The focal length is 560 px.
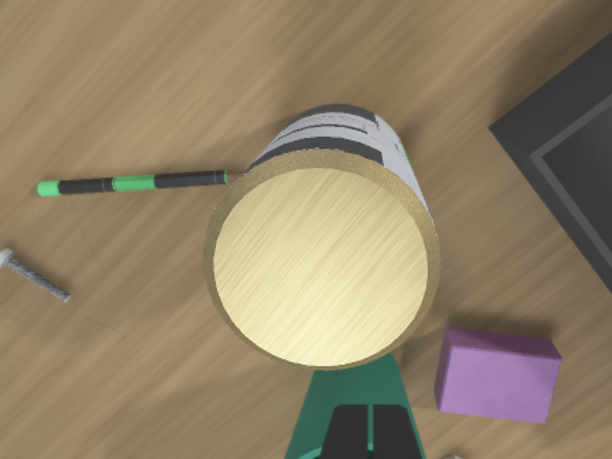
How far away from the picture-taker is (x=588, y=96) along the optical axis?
0.19m

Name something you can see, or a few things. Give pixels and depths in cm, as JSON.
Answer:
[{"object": "bolt", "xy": [29, 273], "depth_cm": 29.2}, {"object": "pencil", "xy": [137, 182], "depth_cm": 27.0}, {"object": "block", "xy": [496, 374], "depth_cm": 27.0}, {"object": "can", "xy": [324, 243], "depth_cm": 14.8}]

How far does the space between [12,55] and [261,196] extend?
183mm

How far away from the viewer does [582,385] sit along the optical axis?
290 millimetres

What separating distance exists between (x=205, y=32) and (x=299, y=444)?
18.0 cm

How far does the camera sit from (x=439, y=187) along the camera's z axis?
0.26 metres

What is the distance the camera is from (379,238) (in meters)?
0.15

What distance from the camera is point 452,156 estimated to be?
0.26 metres

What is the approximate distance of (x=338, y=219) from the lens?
0.15 m

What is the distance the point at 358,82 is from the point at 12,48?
0.515ft

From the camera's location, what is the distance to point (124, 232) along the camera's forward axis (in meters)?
0.29

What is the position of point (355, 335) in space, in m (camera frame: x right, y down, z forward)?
(0.014, 0.030, 0.156)

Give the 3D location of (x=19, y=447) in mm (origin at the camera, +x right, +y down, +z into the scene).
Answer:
(-162, 124, 336)

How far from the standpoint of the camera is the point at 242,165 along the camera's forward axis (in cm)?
27.0
